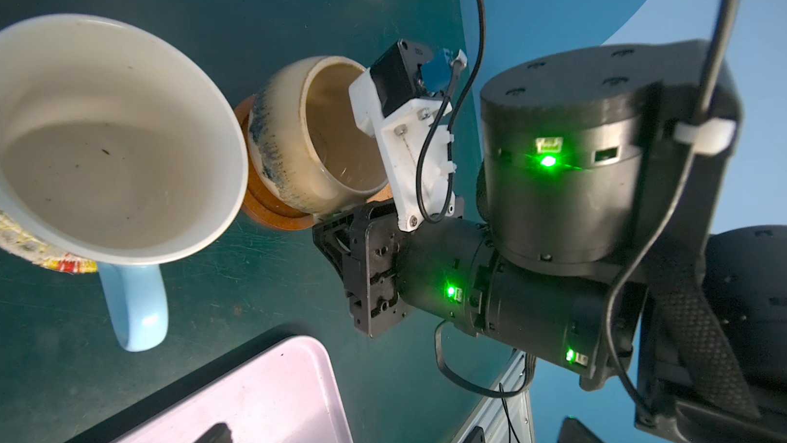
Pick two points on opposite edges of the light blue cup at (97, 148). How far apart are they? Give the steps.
True span ~ 7.9 cm
Edge pixels: (49, 244), (154, 35)
Span in the image = sqrt((154 - 49)**2 + (244 - 35)**2) = 234 px
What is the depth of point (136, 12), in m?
0.210
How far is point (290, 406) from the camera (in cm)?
28.1
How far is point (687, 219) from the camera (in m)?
0.099
